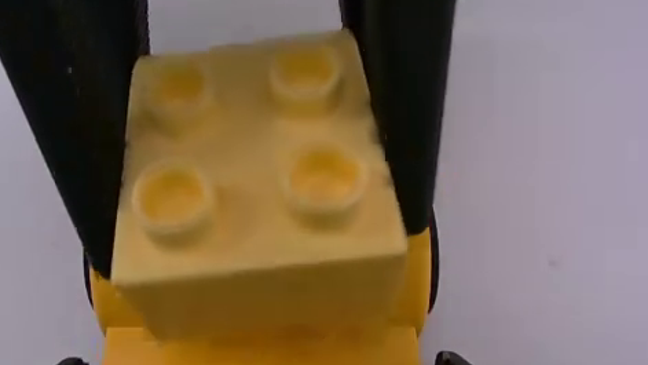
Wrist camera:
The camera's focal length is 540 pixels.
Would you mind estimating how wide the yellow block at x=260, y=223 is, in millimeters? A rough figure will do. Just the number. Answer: 33
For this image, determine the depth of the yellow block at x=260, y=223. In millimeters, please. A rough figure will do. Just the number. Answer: 64
